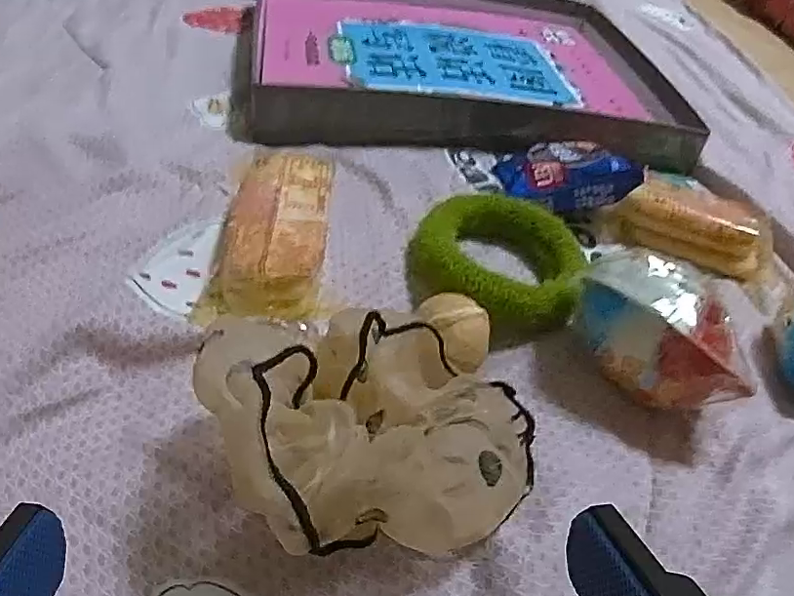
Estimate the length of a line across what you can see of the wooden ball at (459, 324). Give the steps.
Actual span ~ 2.8 cm
Endpoints: (440, 295), (483, 360)
Span in the image = sqrt((483 - 440)**2 + (360 - 295)**2) = 78 px
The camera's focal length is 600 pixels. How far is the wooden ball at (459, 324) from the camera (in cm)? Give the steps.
Distance = focal length * actual span / span in the image = 600 * 2.8 / 78 = 21.5 cm
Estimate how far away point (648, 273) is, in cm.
18.8
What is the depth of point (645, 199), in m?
0.266
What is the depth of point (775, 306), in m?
0.248
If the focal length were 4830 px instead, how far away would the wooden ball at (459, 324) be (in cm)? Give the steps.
Distance = focal length * actual span / span in the image = 4830 * 2.8 / 78 = 173.4 cm
